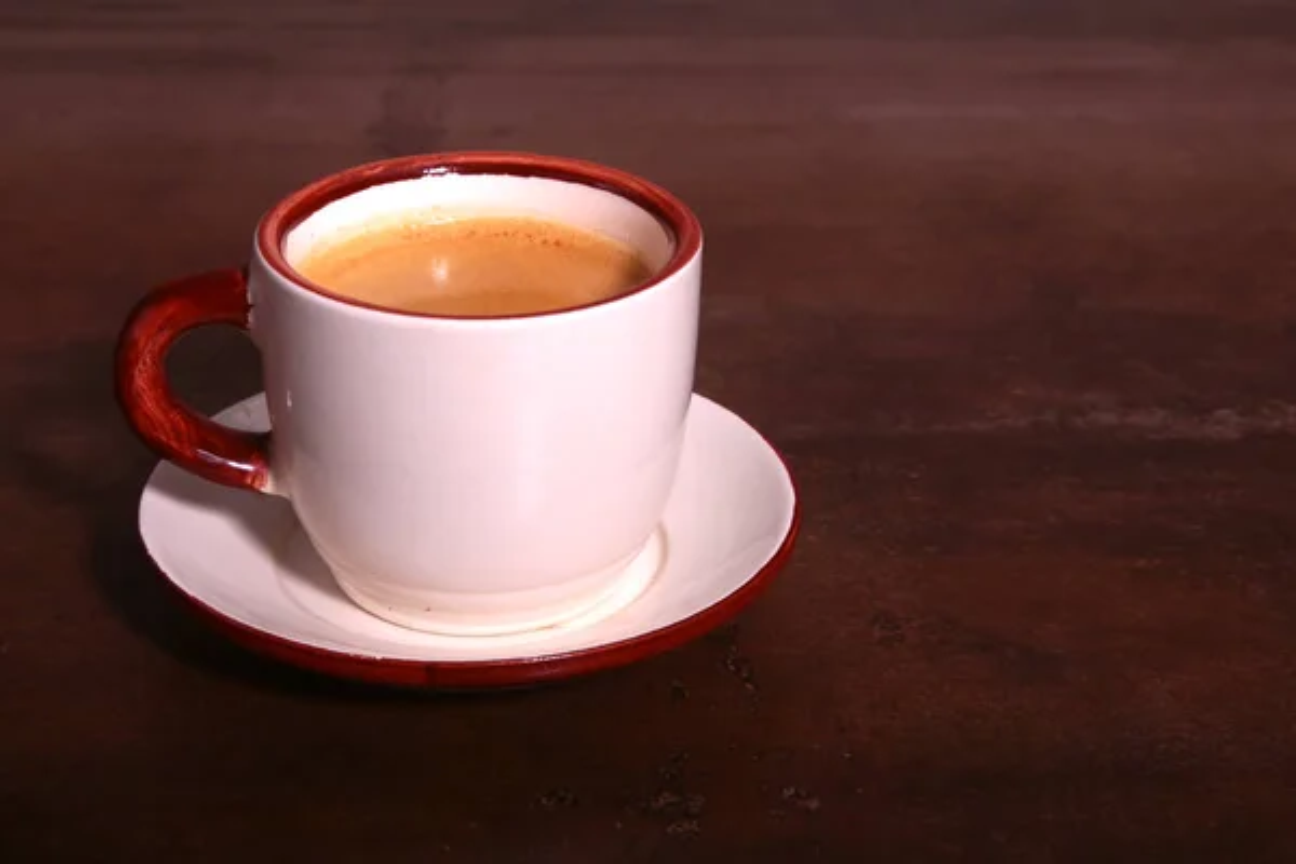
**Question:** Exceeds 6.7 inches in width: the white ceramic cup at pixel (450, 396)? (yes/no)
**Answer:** no

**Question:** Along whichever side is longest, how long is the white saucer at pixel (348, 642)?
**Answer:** It measures roughly 5.0 inches.

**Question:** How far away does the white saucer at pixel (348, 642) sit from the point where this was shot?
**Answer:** Roughly 19.2 inches from the viewpoint.

